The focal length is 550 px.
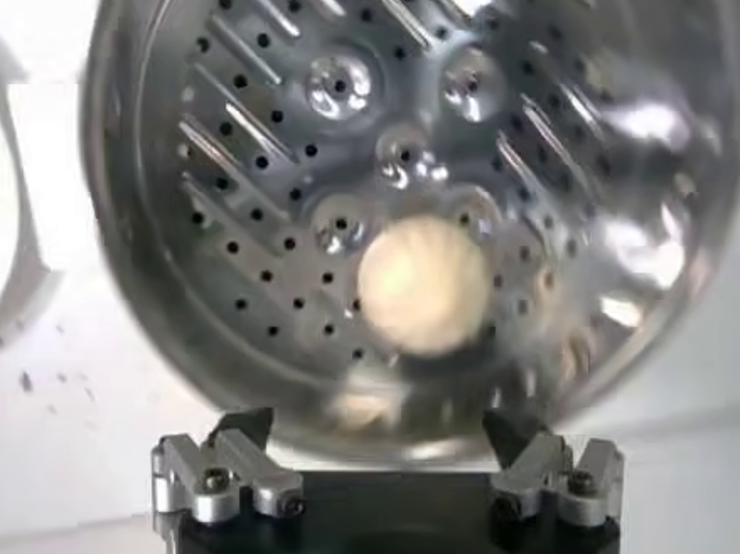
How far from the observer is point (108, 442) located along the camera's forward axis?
47.8 cm

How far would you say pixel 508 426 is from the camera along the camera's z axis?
0.646 ft

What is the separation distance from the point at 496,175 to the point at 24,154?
1.129 ft

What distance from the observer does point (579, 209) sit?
35.6cm

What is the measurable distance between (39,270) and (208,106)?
0.236 meters

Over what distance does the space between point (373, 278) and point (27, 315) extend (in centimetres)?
30.5

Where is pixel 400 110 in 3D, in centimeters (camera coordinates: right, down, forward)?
(1.7, -9.6, 31.9)

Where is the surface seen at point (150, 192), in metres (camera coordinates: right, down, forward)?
(-0.114, -0.044, 0.284)

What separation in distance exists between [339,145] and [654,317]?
20.1 cm

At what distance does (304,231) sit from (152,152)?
9.3cm

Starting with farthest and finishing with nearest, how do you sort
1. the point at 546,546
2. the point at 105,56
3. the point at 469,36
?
the point at 469,36, the point at 105,56, the point at 546,546

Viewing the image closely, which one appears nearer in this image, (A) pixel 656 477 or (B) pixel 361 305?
(B) pixel 361 305

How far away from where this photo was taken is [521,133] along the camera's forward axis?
13.31 inches

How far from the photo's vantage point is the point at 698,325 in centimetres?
59.2

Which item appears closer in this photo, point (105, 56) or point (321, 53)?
point (105, 56)

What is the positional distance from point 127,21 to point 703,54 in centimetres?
27.5

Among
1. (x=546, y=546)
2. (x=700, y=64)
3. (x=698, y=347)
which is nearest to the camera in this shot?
(x=546, y=546)

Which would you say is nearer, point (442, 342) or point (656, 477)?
point (442, 342)

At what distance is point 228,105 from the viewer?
300mm

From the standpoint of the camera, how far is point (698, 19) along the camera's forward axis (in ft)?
0.906

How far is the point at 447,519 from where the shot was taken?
0.472 feet

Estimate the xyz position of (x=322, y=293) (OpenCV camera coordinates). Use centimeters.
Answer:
(-2.9, 1.0, 33.9)

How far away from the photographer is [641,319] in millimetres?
309
